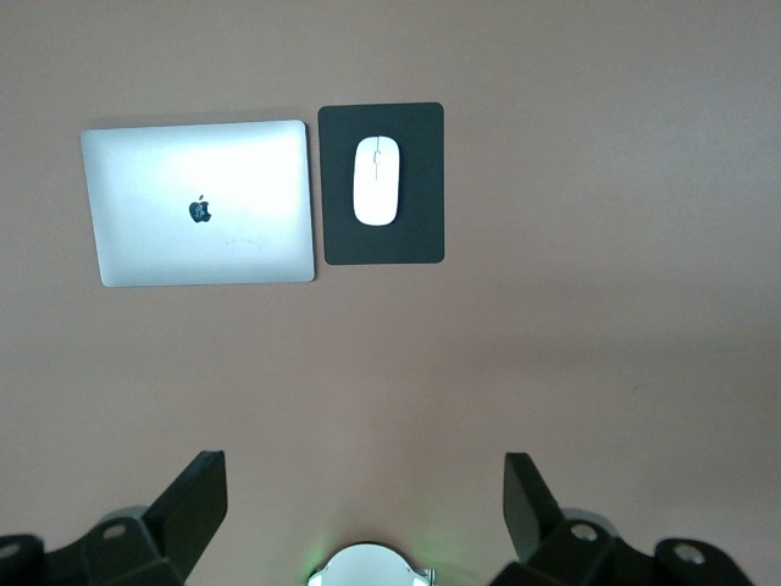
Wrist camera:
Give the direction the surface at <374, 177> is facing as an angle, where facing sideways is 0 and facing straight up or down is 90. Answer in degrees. 88°.
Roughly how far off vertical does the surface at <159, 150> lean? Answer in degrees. 88°.
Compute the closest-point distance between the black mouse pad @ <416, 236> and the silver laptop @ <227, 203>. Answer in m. 0.015m.
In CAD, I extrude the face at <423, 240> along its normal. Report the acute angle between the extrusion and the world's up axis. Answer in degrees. 1°.
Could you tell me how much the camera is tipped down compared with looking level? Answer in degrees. 80°.
